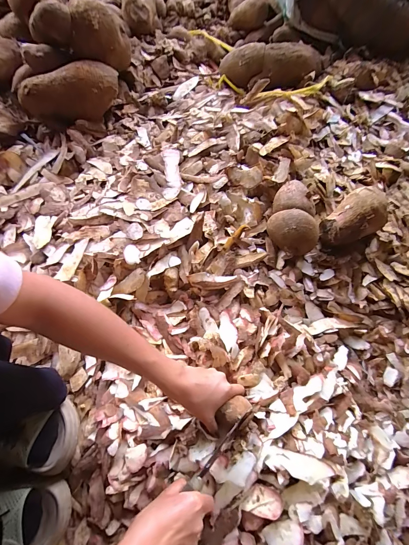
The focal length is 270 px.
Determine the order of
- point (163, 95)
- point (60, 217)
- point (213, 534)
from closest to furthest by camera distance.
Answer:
point (213, 534), point (60, 217), point (163, 95)

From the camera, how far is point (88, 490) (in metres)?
0.398

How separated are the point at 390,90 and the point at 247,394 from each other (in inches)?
32.00

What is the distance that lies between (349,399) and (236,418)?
0.177m

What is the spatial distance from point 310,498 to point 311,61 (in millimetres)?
897

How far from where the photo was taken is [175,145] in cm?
59.5

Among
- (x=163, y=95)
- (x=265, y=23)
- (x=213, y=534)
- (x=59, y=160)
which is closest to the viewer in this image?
(x=213, y=534)

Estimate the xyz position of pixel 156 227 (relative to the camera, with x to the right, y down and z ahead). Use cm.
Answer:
(-9.3, -8.7, 52.0)

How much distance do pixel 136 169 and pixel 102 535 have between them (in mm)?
623

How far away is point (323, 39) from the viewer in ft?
2.492

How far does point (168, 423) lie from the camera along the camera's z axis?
16.39 inches

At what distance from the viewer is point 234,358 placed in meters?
0.450

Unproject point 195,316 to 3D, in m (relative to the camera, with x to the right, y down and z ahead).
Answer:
(-0.016, 0.080, 0.486)

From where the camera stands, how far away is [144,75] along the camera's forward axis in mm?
732

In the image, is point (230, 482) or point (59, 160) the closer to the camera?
point (230, 482)

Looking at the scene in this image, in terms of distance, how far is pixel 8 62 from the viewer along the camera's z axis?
1.987 ft

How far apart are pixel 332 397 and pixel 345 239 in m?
0.268

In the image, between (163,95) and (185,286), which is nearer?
(185,286)

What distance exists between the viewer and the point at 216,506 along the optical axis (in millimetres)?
366

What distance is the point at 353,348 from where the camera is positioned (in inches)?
18.47

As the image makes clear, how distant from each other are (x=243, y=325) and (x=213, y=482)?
230 mm

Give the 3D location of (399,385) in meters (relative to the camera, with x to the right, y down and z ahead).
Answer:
(0.333, 0.192, 0.456)
